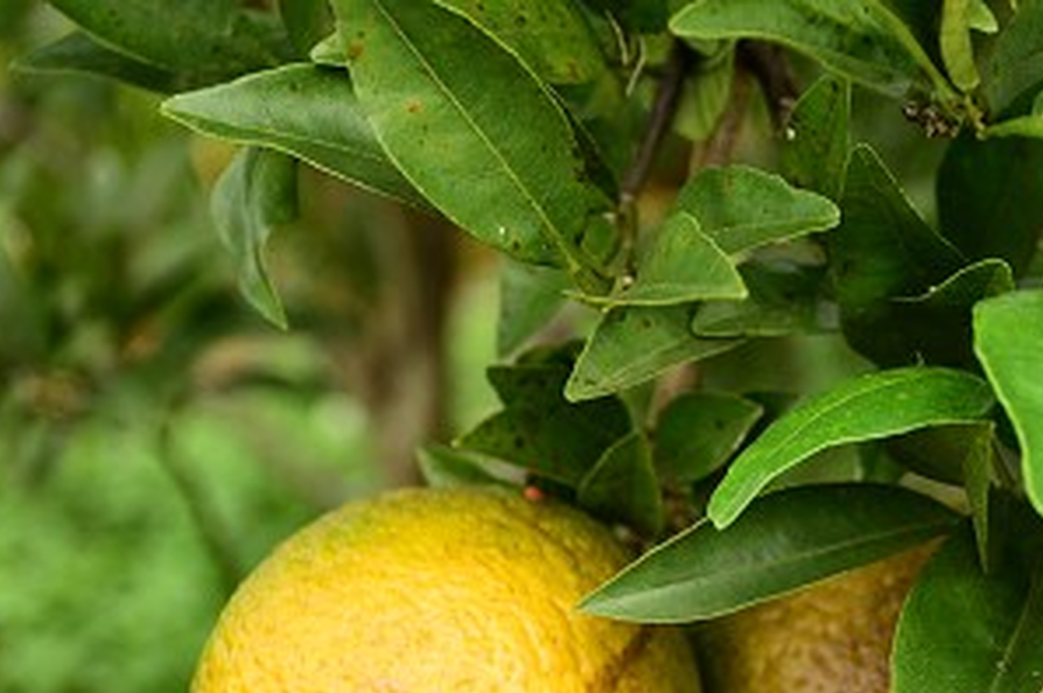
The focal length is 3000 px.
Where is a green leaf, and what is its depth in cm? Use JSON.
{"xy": [771, 551], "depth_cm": 45.4}
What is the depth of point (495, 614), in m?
0.466
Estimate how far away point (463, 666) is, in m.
0.459
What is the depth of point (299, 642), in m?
0.461
